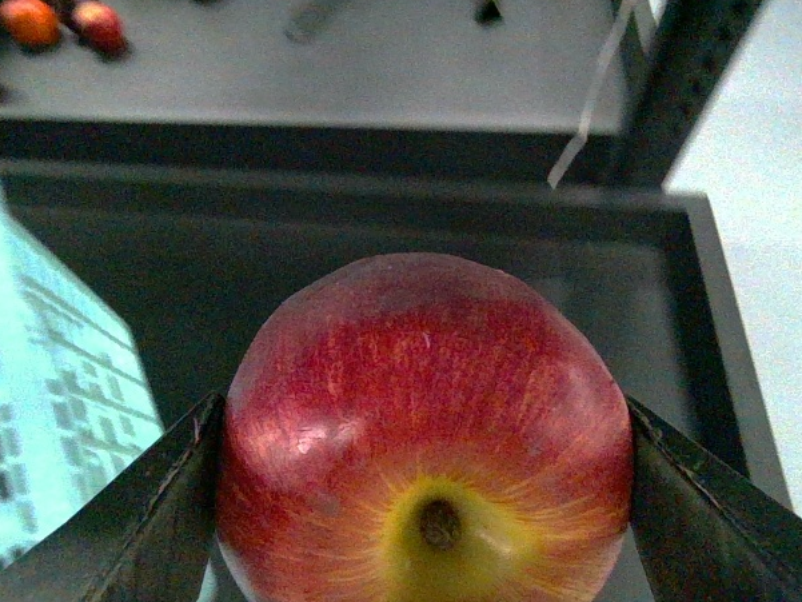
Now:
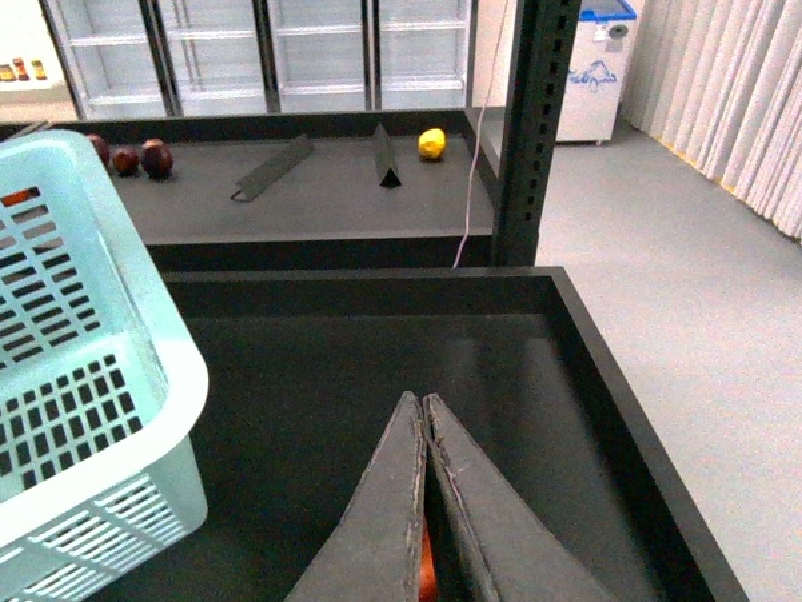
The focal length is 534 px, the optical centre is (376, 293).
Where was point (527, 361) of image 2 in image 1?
[630, 322]
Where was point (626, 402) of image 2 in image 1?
[754, 437]
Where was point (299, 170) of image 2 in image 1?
out of view
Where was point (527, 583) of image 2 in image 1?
on the gripper
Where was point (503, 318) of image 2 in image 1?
[610, 252]
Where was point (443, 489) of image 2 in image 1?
on the gripper
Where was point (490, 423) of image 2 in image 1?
hidden
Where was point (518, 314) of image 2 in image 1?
[631, 248]
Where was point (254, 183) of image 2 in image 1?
[314, 14]
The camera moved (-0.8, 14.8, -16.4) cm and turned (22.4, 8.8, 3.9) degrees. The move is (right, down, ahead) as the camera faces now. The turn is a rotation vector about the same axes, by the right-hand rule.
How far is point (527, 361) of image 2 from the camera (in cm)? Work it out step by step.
In image 1: (630, 322)
Lens distortion: small
Corrected for the turn = (630, 322) rotated by (-22.4, -8.8, -3.9) degrees = (562, 523)
Shift in y = 523 - 361 = 162 px
Pixels from centre = 523 - 293 = 230 px
Depth = (focal length · move down - pixels from centre · move ahead) / shift = (534 · 14.8 - 230 · (-16.4)) / 162 = (7903.2 - (-3772)) / 162 = 11675.2 / 162 = 72.1 cm
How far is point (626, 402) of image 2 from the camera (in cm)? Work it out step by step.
In image 1: (754, 437)
Lens distortion: small
Corrected for the turn = (754, 437) rotated by (-22.4, -8.8, -3.9) degrees = (715, 643)
Shift in y = 643 - 402 = 241 px
Pixels from centre = 643 - 293 = 350 px
Depth = (focal length · move down - pixels from centre · move ahead) / shift = (534 · 14.8 - 350 · (-16.4)) / 241 = (7903.2 - (-5740)) / 241 = 13643.2 / 241 = 56.6 cm
